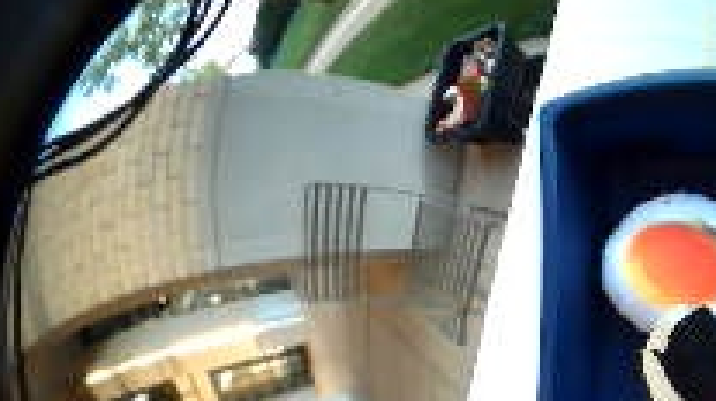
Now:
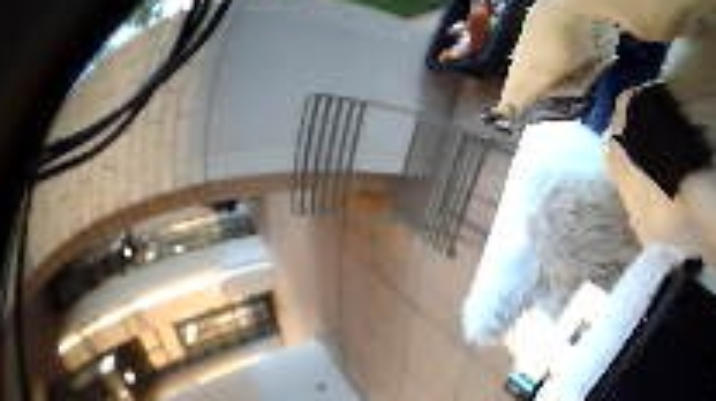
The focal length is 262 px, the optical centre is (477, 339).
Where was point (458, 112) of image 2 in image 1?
[465, 180]
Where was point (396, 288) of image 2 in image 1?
[418, 353]
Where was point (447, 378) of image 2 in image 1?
out of view
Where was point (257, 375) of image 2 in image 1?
out of view
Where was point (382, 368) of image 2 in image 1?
out of view
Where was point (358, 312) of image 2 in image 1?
[384, 373]
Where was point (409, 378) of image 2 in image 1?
out of view
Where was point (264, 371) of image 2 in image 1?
out of view
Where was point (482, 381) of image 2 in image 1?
out of view
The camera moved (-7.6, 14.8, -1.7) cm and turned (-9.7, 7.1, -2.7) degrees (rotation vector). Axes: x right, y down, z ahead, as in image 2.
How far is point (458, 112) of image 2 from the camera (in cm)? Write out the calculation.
Match in image 1: (465, 180)
Lens distortion: too large to triangulate
Depth ~ 116.7 cm
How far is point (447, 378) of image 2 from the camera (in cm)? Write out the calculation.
Match in image 1: out of view, so can't triangulate
Depth ~ 194.7 cm
